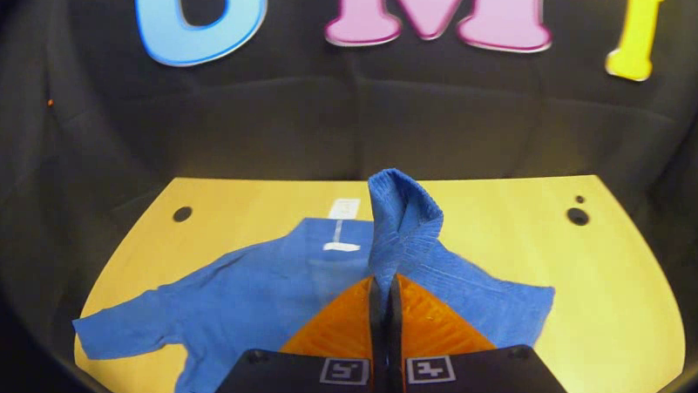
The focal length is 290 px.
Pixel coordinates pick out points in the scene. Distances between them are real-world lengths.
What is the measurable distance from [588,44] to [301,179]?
68.3cm

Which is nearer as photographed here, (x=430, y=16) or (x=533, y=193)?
(x=430, y=16)

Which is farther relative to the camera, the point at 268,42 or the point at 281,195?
the point at 281,195

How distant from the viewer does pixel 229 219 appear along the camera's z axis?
552mm

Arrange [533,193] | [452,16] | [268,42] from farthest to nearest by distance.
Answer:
[533,193], [268,42], [452,16]

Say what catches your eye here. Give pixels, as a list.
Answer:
- yellow table (602, 301)

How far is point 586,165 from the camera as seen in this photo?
484 mm

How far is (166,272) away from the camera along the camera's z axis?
0.44 metres

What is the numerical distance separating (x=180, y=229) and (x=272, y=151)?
0.955ft

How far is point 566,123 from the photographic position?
16.18 inches

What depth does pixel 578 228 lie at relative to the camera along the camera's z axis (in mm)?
399

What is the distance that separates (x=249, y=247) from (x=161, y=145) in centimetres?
41.7

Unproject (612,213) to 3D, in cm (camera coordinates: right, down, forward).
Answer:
(55.9, 6.4, 39.8)

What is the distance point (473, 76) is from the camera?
384 millimetres

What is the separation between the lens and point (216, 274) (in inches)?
16.95

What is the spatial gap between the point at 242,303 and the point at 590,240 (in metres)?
0.61

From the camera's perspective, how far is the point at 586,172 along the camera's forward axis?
0.50 meters

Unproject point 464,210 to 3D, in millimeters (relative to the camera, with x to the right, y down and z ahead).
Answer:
(219, 34, 501)
